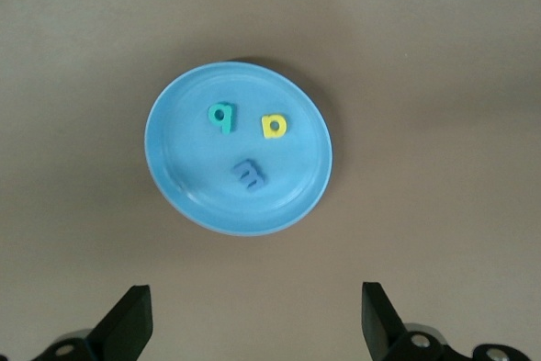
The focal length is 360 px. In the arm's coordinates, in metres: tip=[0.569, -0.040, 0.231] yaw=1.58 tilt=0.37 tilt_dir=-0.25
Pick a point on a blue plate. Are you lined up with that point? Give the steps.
Blue plate: at (242, 183)
Going straight down, the gripper lands at: (291, 119)
Gap right in the image: about -0.056 m
Gap up in the image: about -0.074 m
Image right, in the arm's axes = (cos(yaw), sin(yaw)) = (cos(1.58), sin(1.58)) = (-0.009, 1.000)
Image up, in the arm's axes = (-sin(yaw), cos(yaw)) = (-1.000, -0.009)
Move = gap right * image right + gap up * image up = -0.056 * (-0.009, 1.000) + (-0.074) * (-1.000, -0.009) = (0.075, -0.055) m
Target = tip + move = (0.569, -0.040) + (0.075, -0.055) = (0.644, -0.095) m
Length of the move = sqrt(0.075^2 + (-0.055)^2) = 0.093 m
Lined up (within 0.02 m)? 0.093 >= 0.02, so no
